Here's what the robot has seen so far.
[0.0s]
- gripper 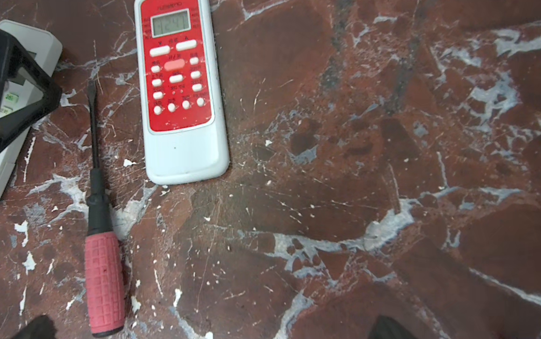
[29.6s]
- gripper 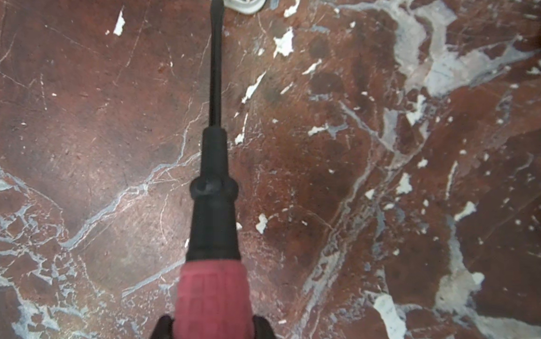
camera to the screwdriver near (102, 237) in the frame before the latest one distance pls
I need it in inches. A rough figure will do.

The camera is 7 in from the screwdriver near (102, 237) in the frame before the latest one.

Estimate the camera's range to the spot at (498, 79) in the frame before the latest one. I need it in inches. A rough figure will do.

Estimated at 9 in.

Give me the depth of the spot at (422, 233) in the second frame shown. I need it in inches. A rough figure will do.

Roughly 6 in from the viewpoint.

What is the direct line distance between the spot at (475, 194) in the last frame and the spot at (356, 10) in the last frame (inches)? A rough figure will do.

Somewhere around 4 in.

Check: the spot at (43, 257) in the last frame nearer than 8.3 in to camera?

yes

